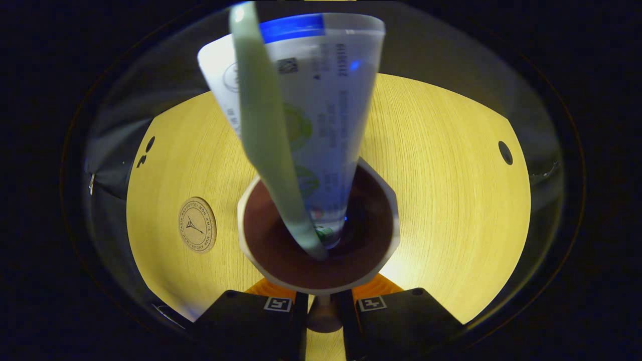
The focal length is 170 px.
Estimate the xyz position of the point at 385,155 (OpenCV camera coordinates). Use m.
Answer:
(0.072, -0.038, 0.170)

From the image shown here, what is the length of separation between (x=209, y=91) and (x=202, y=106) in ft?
0.181

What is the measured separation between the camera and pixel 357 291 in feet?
0.254

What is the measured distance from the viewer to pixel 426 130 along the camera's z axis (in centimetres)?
17.2

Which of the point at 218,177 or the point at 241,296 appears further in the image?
the point at 218,177

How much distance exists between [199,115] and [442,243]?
455mm

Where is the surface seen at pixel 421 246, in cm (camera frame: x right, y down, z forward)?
(11.2, 7.9, 14.4)

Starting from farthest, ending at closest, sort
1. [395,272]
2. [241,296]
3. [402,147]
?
[402,147] > [395,272] > [241,296]

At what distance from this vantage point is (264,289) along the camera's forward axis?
0.262ft

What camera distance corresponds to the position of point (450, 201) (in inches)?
5.91

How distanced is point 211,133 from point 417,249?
13.22 inches

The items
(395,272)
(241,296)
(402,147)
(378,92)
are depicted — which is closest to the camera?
(241,296)

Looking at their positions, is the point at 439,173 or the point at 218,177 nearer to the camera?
the point at 439,173

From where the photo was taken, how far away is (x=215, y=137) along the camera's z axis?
0.645ft

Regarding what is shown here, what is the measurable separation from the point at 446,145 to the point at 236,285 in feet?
1.147

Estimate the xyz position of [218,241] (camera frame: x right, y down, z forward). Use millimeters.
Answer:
(-131, 82, 163)

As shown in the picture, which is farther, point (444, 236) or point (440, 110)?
point (440, 110)

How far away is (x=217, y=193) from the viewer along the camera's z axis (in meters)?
0.177

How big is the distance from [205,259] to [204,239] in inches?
1.40

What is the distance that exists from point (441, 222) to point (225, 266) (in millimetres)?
274

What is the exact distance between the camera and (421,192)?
0.514 feet

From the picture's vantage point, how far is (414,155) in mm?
166

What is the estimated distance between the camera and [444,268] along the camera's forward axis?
0.132 m
